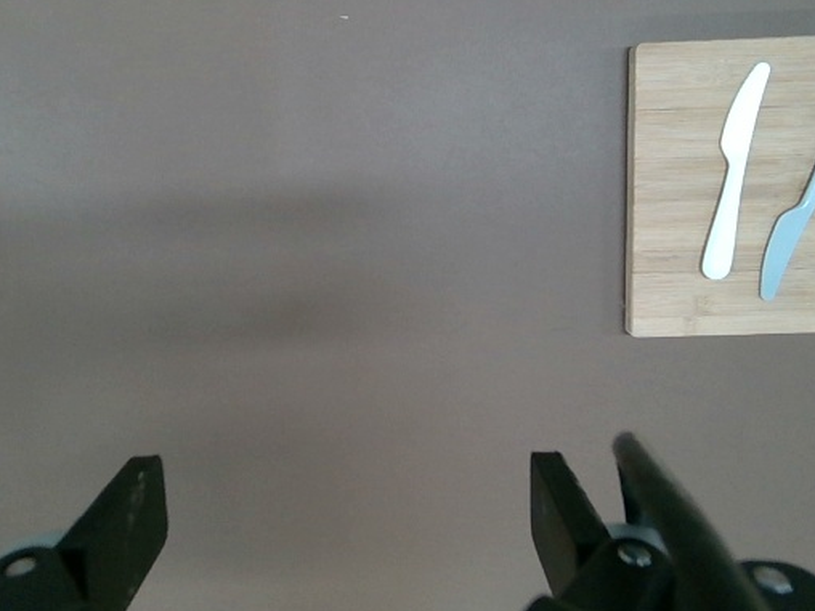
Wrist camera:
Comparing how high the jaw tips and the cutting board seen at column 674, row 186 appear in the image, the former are lower.
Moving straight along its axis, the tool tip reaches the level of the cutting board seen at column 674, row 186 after 35 centimetres.
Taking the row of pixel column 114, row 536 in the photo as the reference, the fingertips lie above it.
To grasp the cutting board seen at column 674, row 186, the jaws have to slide right.
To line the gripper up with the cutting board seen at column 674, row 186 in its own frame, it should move 25 centimetres right and 6 centimetres up.
